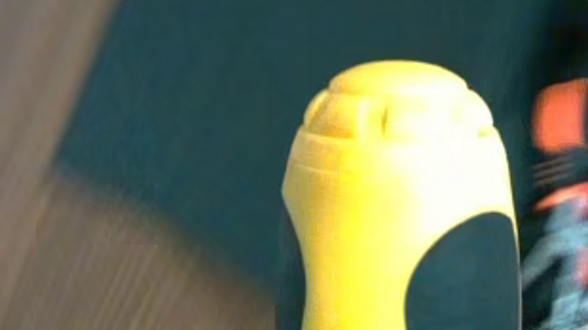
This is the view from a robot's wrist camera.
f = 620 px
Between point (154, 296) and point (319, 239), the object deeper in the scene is point (154, 296).
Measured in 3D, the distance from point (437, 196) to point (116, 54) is 37.2 centimetres.
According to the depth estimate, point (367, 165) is 6.5 centimetres from the camera.
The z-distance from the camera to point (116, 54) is 41.0 centimetres.
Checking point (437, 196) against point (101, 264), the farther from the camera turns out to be point (101, 264).
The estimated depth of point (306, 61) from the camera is 33.9 centimetres.
